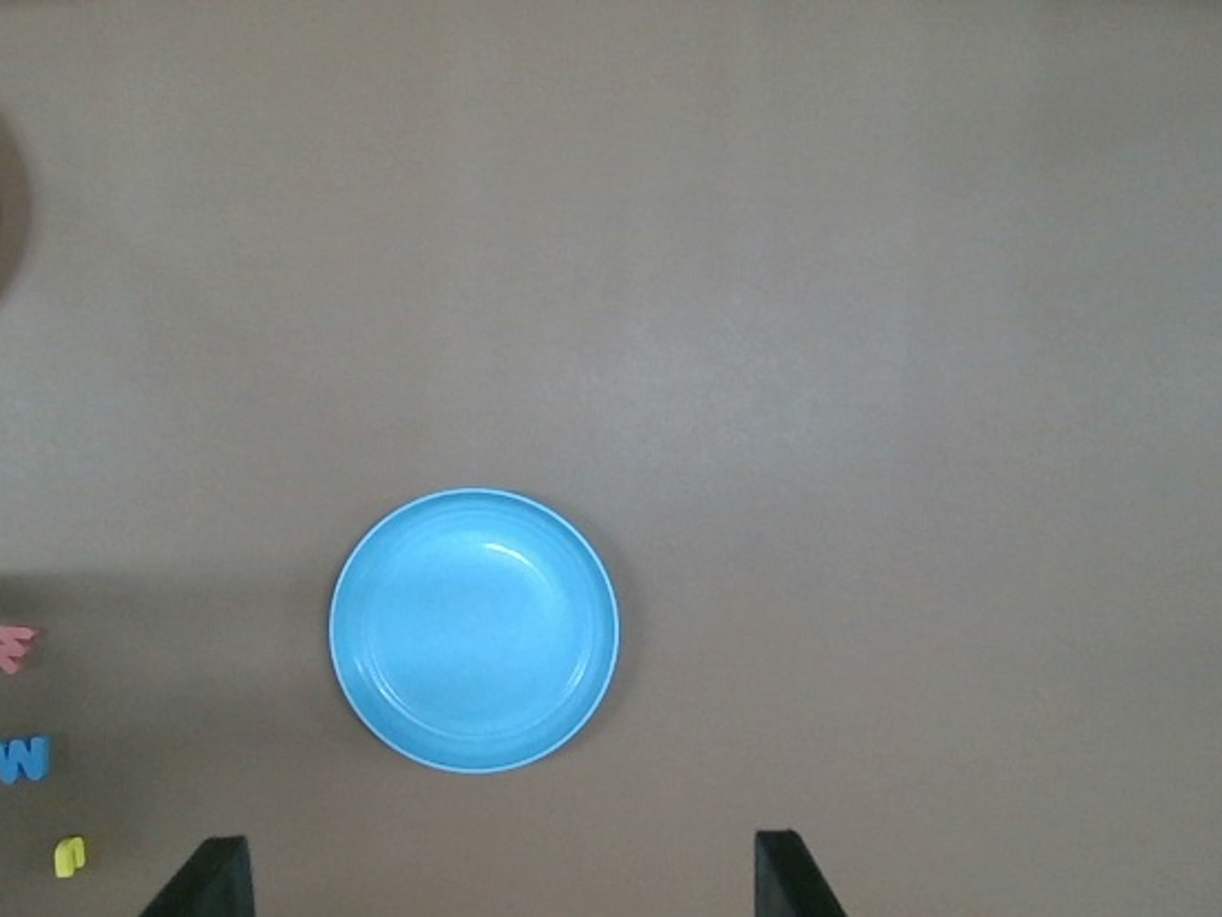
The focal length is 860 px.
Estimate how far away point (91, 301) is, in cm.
59.2
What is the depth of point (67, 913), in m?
0.622
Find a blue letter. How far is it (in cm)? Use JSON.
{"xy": [14, 756], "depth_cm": 60.6}
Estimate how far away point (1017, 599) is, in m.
0.614
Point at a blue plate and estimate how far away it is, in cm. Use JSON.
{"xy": [476, 628], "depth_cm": 60.4}
